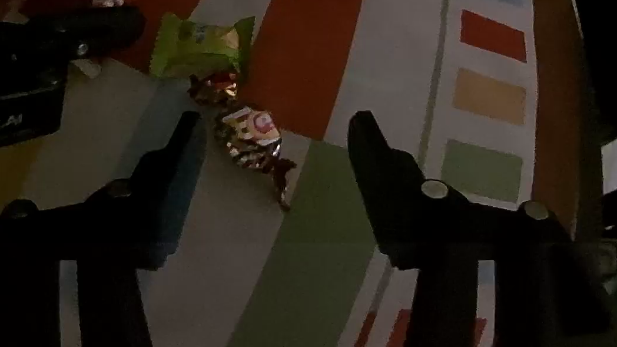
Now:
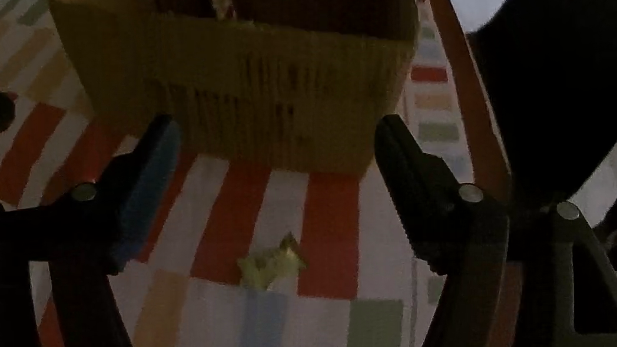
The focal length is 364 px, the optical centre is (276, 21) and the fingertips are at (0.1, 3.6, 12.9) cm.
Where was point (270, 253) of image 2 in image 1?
[202, 27]
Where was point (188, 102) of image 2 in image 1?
out of view
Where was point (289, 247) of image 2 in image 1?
[235, 31]
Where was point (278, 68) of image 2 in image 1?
out of view
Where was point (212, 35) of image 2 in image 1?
out of view
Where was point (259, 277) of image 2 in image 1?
[176, 52]
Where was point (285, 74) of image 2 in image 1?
out of view
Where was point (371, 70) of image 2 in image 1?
out of view
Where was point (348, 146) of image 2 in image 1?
out of view
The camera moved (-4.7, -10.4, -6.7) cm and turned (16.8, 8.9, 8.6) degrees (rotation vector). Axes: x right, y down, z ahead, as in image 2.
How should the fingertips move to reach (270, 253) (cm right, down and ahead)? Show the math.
In image 1: (202, 27)
Lens distortion: large, but it mostly cancels out here
Corrected for the turn = (202, 27) rotated by (-16.8, -8.9, -8.6) degrees = (145, 157)
Disparity in x = 145 - 270 = -125 px
Pixels from centre = 145 - 276 = -131 px
Depth = (focal length × move right - pixels from centre × move ahead) / disparity = (364 × (-4.7) - (-131) × (-6.7)) / (-125) = (-1710.8 - 877.7) / (-125) = -2588.5 / (-125) = 20.7 cm
Right of the camera ≈ -0.4 cm
Down from the camera ≈ 15.4 cm
Offset = (right, down, depth) - fingertips = (-0.4, 15.4, 20.7) - (0.1, 3.6, 12.9) = (-0.5, 11.8, 7.8) cm
If I closed now, would that point be between the fingertips? no
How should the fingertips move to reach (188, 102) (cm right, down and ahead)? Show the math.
In image 1: out of view, so can't triangulate
Depth by eye ≈ 23.5 cm
Right of the camera ≈ -5.9 cm
Down from the camera ≈ 5.4 cm
Offset = (right, down, depth) - fingertips = (-5.9, 5.4, 23.5) - (0.1, 3.6, 12.9) = (-6.0, 1.8, 10.6) cm
If I closed now, would that point be between the fingertips? no
